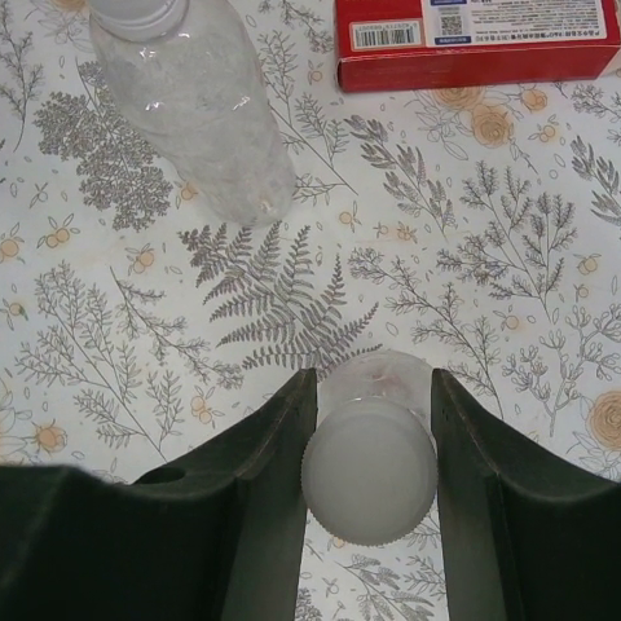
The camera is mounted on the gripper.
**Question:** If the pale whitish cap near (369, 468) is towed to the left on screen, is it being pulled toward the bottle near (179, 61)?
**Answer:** yes

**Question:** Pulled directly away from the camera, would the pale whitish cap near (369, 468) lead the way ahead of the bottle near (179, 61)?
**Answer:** no

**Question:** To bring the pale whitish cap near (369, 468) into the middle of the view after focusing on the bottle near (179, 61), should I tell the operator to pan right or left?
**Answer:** right

